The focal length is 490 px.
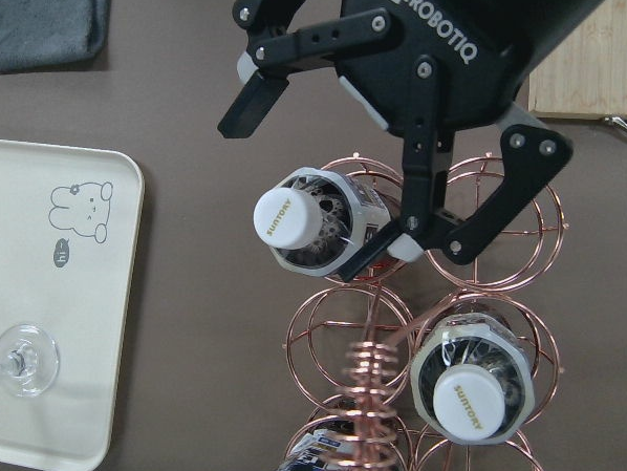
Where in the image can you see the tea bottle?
(296, 221)

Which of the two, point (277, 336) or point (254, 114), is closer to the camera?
point (254, 114)

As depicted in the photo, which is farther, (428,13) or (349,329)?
(349,329)

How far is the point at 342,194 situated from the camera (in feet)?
0.83

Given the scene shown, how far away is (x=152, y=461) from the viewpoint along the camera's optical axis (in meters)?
0.46

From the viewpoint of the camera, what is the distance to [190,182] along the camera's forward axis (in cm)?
46.5

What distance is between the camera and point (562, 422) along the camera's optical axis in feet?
1.37

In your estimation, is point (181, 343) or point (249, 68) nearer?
point (249, 68)

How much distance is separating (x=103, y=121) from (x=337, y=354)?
31.8cm

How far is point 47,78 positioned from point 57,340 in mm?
260

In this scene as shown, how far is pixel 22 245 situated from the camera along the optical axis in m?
0.48

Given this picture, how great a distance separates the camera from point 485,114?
167mm

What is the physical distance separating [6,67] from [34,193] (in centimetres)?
13.0

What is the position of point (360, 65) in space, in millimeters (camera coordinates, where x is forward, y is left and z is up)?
(183, -17, 64)

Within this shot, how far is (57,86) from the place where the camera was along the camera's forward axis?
19.07 inches

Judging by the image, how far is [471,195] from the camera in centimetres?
43.6

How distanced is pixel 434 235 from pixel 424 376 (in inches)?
4.98

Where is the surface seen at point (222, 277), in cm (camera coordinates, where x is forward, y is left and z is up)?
(45.7, 8.5, -3.9)
